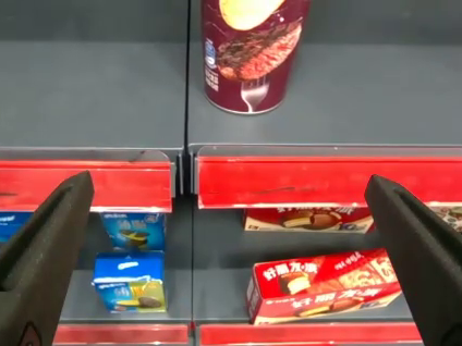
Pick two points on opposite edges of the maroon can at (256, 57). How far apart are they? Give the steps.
Physical span: about 6.8 cm
Edge pixels: (204, 57), (293, 57)
Span in pixels = 293 - 204 = 89 px
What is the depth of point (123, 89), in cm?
30.9
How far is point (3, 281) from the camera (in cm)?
8.5
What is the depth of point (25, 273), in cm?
8.4
